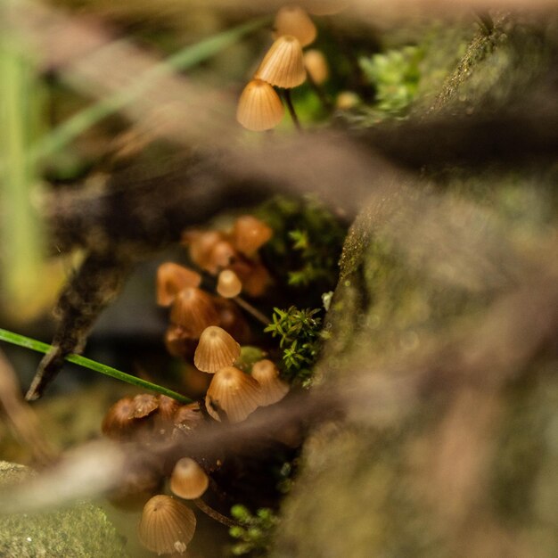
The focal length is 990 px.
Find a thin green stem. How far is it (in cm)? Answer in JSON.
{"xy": [140, 86], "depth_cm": 22.9}
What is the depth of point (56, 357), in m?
0.213
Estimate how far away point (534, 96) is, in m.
0.161
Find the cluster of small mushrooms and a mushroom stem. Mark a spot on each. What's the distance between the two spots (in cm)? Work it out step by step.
Cluster of small mushrooms: pixel (212, 357), depth ≈ 19.7 cm
Mushroom stem: pixel (215, 513), depth ≈ 19.7 cm
Offset across the image ≈ 3.1 cm
Depth offset = 19.7 − 19.7 = 0.0 cm
Total distance = √(offset across the image² + depth offset²) = √(3.1² + 0.0²) = 3.1 cm
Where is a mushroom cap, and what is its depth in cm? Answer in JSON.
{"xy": [166, 525], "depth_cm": 19.0}
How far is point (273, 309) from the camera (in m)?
0.225
